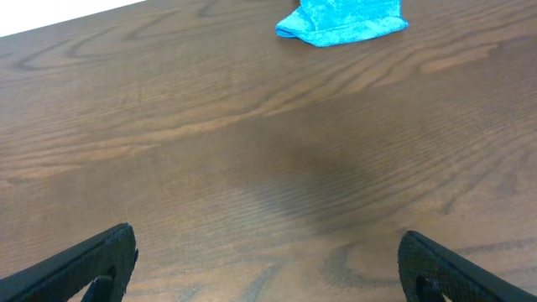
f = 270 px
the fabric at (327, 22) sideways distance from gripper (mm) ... right: 91
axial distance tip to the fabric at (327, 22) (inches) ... 15.1
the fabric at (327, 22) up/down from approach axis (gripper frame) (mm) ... up: 77
